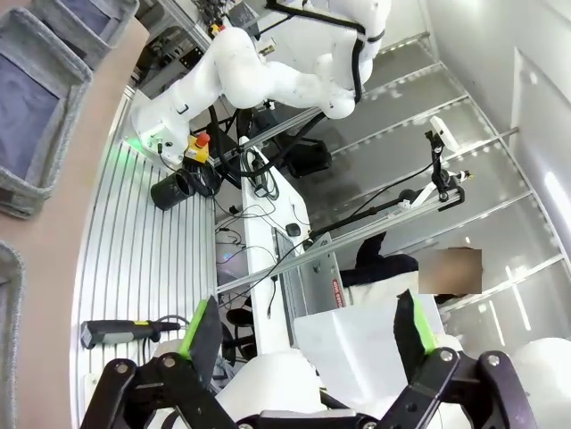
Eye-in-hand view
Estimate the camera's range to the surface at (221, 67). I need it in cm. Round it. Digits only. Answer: 72
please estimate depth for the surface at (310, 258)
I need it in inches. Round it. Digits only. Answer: 34
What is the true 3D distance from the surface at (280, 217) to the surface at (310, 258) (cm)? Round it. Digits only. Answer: 49
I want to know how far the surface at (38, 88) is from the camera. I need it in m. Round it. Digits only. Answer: 0.40
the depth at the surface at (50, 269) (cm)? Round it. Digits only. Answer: 36
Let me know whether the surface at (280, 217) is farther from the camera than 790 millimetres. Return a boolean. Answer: true
